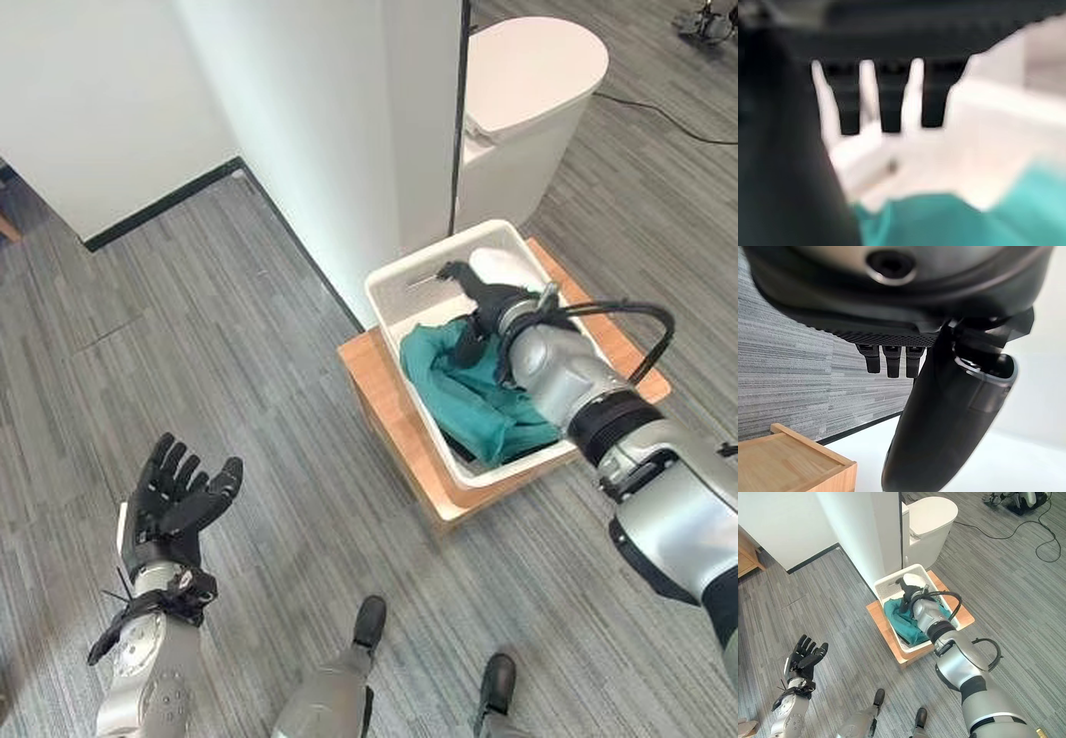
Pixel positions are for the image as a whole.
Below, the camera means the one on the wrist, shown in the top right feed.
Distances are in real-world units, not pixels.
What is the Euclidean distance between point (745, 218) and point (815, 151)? ~18mm
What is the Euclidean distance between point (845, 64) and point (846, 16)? ~52mm
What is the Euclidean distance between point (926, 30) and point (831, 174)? ~37mm
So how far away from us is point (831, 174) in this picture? ~76mm
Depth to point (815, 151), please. ~69mm
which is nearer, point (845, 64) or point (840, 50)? Point (840, 50)
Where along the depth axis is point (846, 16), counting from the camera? ~51mm
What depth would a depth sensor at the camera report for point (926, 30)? ~69mm
